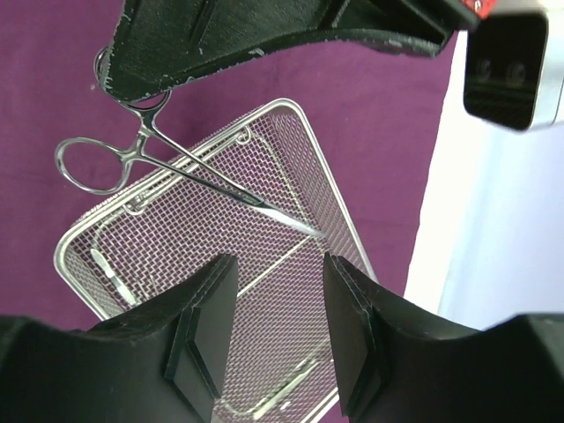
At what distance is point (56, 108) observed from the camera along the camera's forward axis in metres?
0.289

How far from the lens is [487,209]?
61.8cm

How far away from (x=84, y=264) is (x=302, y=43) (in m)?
0.291

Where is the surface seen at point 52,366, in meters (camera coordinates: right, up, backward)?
(-0.025, -0.017, -0.037)

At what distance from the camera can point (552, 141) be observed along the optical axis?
54.6 cm

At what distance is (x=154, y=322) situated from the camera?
7.1cm

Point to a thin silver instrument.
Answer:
(189,162)

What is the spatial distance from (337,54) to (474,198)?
38.6 centimetres

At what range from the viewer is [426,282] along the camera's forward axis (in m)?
0.588

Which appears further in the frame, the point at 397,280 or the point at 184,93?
the point at 397,280

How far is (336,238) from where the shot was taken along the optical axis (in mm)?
430

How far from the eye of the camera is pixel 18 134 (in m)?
0.279

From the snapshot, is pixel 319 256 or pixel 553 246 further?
pixel 553 246

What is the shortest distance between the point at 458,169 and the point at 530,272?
7.78 inches

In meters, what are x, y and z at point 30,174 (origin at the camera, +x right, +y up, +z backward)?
(-0.209, 0.030, -0.287)

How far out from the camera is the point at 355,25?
115 millimetres

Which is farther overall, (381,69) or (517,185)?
(517,185)

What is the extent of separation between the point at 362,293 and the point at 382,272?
45.9cm
